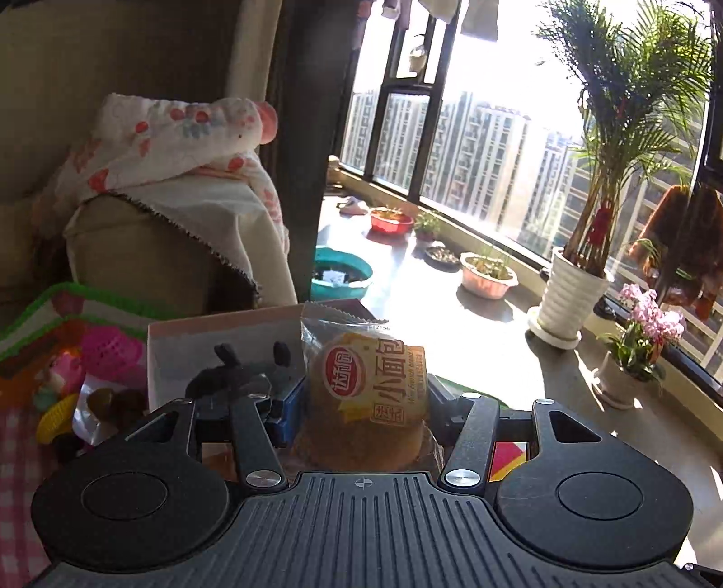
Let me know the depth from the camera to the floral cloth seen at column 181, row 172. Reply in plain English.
36.3 cm or so.
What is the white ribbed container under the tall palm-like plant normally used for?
It is a pot, normally used for holding soil and growing a plant.
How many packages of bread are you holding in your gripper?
You are holding one package of bread.
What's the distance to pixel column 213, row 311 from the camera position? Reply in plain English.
Pixel column 213, row 311 sits about 39.1 cm away.
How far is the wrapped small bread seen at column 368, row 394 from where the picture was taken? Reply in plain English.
Its depth is about 11.0 cm.
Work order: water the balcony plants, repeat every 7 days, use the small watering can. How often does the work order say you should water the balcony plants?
Every 7 days
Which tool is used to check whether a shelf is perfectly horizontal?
A spirit level
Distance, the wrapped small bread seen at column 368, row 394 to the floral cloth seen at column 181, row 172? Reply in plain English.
Roughly 39.2 cm in a straight line.
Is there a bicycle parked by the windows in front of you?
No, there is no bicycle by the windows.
